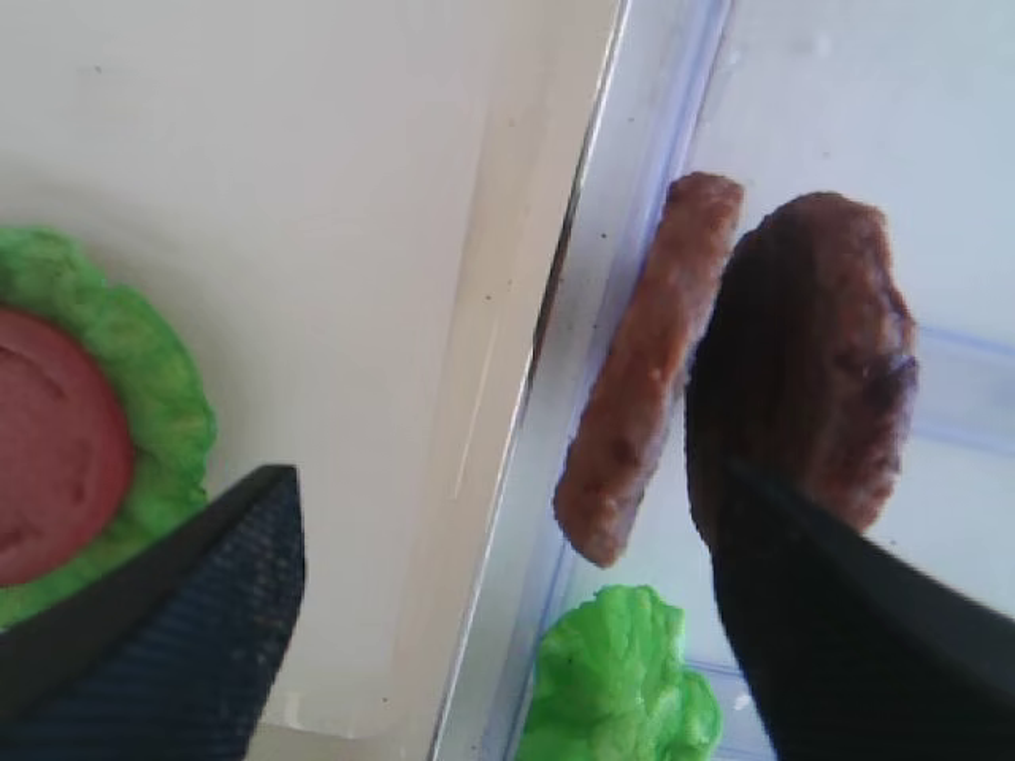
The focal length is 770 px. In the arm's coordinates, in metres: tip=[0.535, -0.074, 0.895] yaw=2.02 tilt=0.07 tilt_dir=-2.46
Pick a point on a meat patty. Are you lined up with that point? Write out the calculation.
Meat patty: pixel (614, 451)
Going straight down, the gripper lands at: (514, 327)
Gap right in the image ~ 0.019 m
Gap up in the image ~ 0.003 m
Image right, in the arm's axes = (cos(yaw), sin(yaw)) = (cos(2.02), sin(2.02)) = (-0.434, 0.901)
Image up, in the arm's axes = (-sin(yaw), cos(yaw)) = (-0.901, -0.434)
Move = gap right * image right + gap up * image up = 0.019 * (-0.434, 0.901) + 0.003 * (-0.901, -0.434) = (-0.011, 0.016) m
Goal = tip + move = (0.535, -0.074) + (-0.011, 0.016) = (0.524, -0.058) m
Distance to move = sqrt((-0.011)**2 + 0.016**2) = 0.019 m
Lined up (within 0.02 m)? 0.019 < 0.02, so yes
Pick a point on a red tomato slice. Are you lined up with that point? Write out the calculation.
Red tomato slice: pixel (65, 436)
Going straight down, the gripper lands at: (514, 327)
Gap right in the image ~ -0.116 m
Gap up in the image ~ -0.023 m
Image right, in the arm's axes = (cos(yaw), sin(yaw)) = (cos(2.02), sin(2.02)) = (-0.434, 0.901)
Image up, in the arm's axes = (-sin(yaw), cos(yaw)) = (-0.901, -0.434)
Move = gap right * image right + gap up * image up = -0.116 * (-0.434, 0.901) + (-0.023) * (-0.901, -0.434) = (0.071, -0.095) m
Goal = tip + move = (0.535, -0.074) + (0.071, -0.095) = (0.606, -0.169) m
Distance to move = sqrt(0.071**2 + (-0.095)**2) = 0.119 m
Lined up (within 0.02 m)? 0.119 >= 0.02, so no
